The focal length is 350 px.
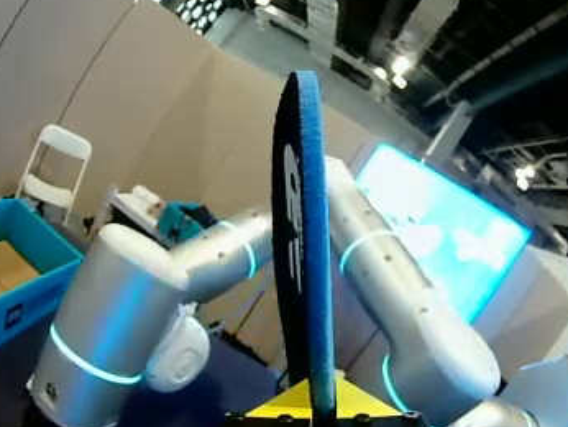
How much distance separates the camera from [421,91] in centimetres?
663.2

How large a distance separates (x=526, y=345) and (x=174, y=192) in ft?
9.82

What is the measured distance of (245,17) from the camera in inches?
290.05

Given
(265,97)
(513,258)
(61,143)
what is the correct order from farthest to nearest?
1. (265,97)
2. (61,143)
3. (513,258)

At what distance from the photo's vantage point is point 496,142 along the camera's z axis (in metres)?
5.81

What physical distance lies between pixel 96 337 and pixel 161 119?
274.3 cm

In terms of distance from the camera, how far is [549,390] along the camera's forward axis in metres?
0.37

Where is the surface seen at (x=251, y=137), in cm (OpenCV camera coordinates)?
(-23.9, -55.7, 249.2)

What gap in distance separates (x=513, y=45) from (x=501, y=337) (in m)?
3.91

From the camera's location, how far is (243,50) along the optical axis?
24.198ft

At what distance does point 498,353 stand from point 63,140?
351.5cm

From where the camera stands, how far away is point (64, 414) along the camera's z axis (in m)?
0.22

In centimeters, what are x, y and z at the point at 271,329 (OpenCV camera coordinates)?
(-10.1, 83.8, 243.6)

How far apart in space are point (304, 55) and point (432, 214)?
21.216 ft

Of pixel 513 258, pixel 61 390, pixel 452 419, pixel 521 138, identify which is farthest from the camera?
pixel 521 138

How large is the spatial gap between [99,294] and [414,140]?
747.0 cm

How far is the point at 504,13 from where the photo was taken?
3259 millimetres

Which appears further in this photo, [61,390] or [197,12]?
[197,12]

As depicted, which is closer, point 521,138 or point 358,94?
point 521,138

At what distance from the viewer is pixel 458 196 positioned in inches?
66.32

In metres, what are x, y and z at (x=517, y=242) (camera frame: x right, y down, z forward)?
(1.165, 0.123, 1.453)

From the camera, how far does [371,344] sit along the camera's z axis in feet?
6.78

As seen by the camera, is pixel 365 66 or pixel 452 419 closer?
pixel 452 419
